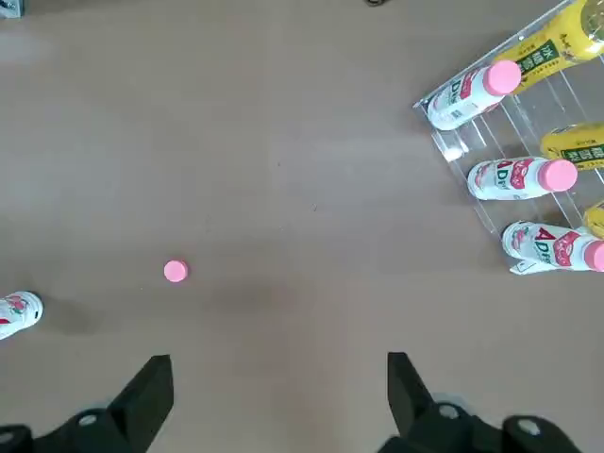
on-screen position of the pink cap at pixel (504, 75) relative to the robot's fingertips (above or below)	above
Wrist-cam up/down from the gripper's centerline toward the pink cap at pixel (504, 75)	up
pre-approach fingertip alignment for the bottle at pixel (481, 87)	22.9 cm to the right, 19.4 cm up
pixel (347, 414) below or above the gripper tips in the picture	below
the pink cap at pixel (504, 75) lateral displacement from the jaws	24.6 cm to the right
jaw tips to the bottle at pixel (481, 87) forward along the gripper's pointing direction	32.0 cm
